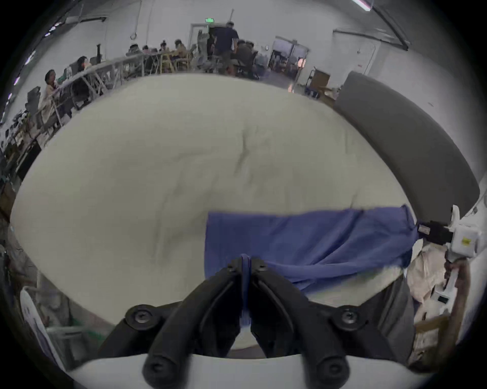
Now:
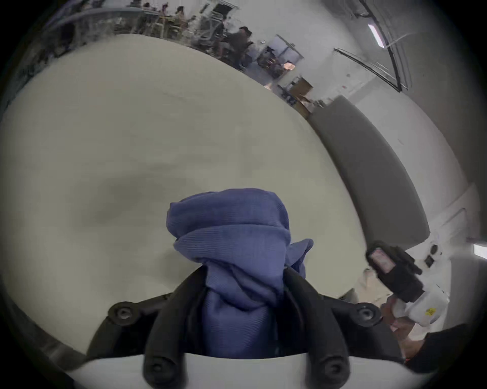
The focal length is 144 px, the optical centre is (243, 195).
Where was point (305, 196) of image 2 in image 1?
[326, 171]
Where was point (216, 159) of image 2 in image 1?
[214, 148]
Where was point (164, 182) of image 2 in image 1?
[166, 171]
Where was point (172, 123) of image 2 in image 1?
[176, 131]
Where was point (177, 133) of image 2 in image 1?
[180, 137]
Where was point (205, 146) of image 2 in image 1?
[204, 141]
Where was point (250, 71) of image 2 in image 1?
[267, 79]
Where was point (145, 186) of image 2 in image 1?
[152, 175]
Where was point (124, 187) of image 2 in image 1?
[137, 178]
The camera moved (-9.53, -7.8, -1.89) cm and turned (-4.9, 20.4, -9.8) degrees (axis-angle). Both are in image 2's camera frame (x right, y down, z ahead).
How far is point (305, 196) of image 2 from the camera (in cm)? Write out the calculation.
Match in image 1: (326, 171)
Lens distortion: too large to triangulate
Depth by eye ≈ 44.2 cm
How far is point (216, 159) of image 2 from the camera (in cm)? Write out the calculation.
Match in image 1: (214, 148)
Lens distortion: small
With the camera's turn undone = (214, 148) rotated by (4.9, -20.4, 9.8) degrees = (164, 116)
Disparity in x = 164 - 216 = -52 px
Pixels from centre = 164 - 243 = -79 px
Depth = (focal length × move right - pixels from centre × move ahead) / disparity = (144 × (-9.53) - (-79) × (-1.89)) / (-52) = (-1372.32 - 149.31) / (-52) = -1521.63 / (-52) = 29.3 cm
